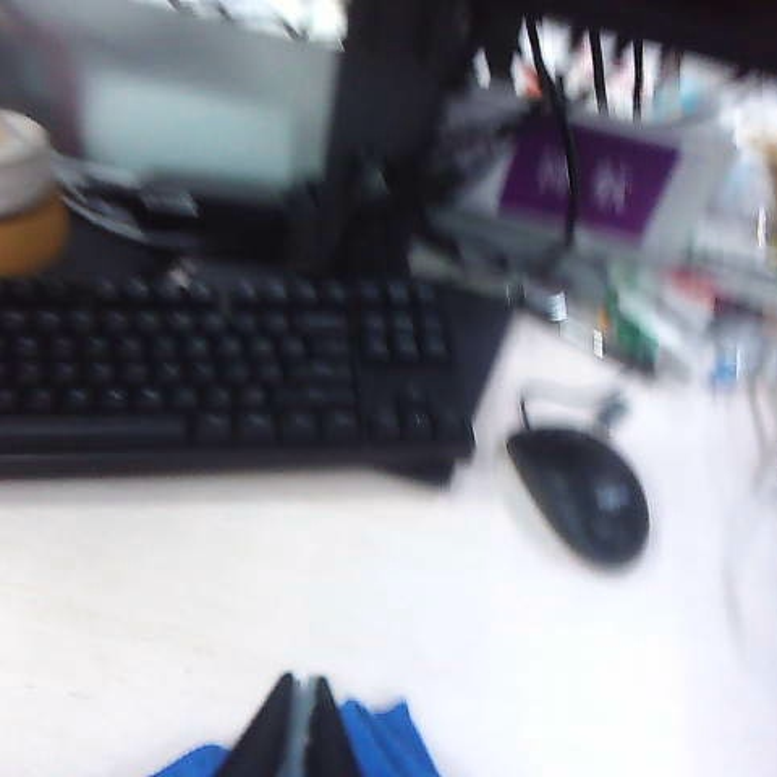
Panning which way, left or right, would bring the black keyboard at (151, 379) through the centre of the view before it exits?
left

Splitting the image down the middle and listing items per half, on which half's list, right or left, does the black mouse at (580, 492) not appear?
left

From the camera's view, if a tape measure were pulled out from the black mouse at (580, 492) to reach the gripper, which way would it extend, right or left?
left

